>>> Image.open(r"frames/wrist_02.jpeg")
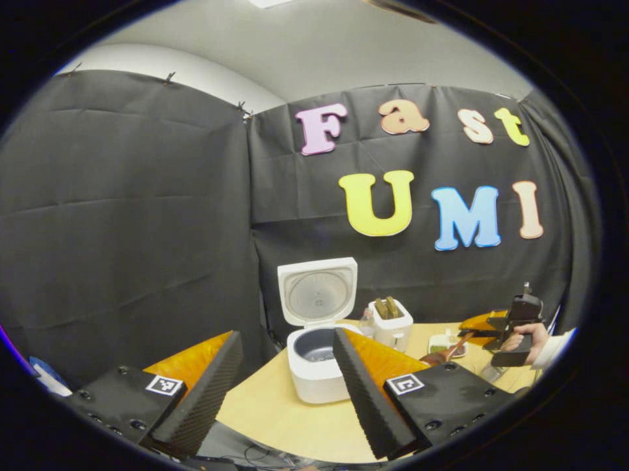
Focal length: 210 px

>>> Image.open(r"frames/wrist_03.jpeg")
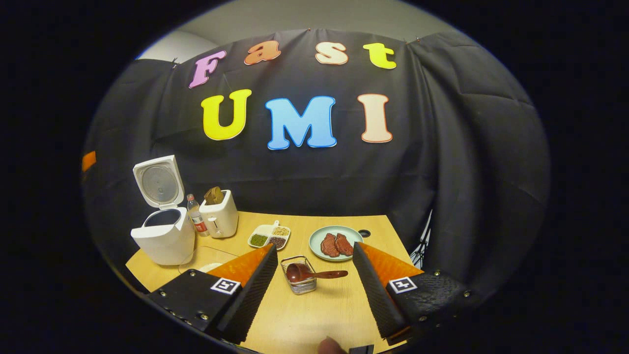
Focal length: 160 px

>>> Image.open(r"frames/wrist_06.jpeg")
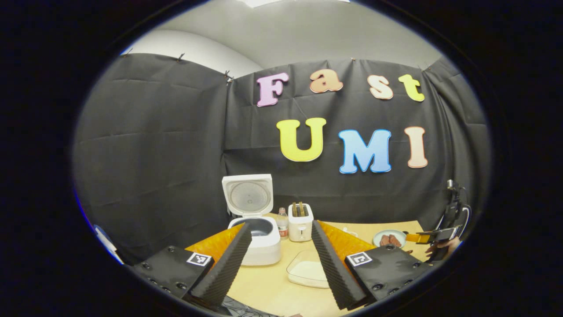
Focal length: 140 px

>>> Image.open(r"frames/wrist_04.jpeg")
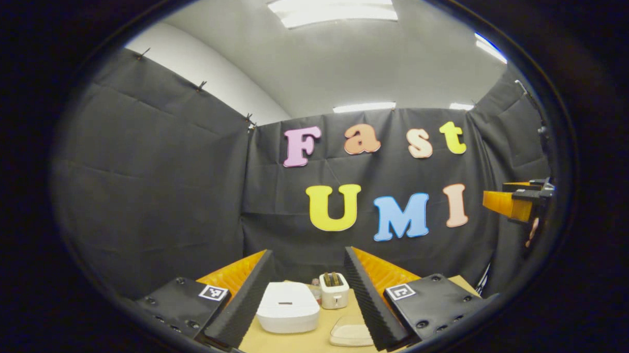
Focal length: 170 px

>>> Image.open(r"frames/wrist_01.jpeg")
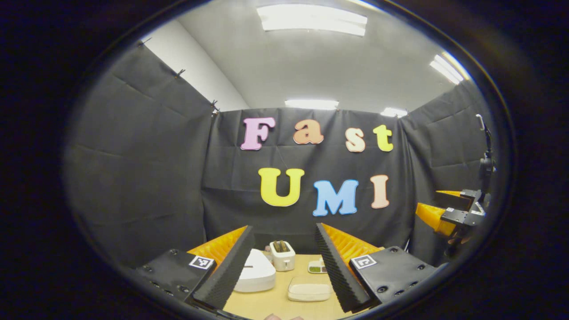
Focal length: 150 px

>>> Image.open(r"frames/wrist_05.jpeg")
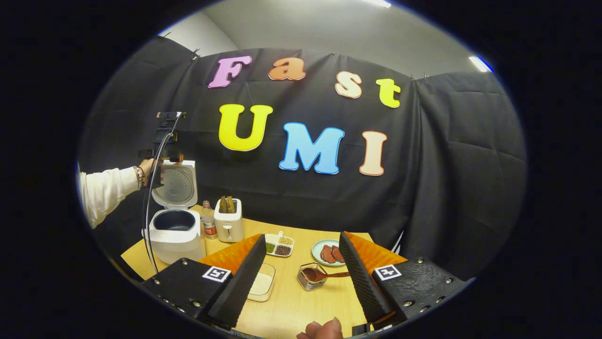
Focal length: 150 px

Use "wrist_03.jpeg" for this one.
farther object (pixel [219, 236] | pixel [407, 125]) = pixel [407, 125]
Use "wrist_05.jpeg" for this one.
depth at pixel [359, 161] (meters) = 0.837
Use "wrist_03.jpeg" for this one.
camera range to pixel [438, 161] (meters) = 0.640
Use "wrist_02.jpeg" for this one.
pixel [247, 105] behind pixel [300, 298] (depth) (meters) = 0.588
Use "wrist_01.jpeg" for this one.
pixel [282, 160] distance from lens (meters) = 1.013
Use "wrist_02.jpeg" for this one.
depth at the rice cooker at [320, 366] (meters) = 0.421
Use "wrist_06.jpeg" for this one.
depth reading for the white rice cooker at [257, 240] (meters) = 0.490
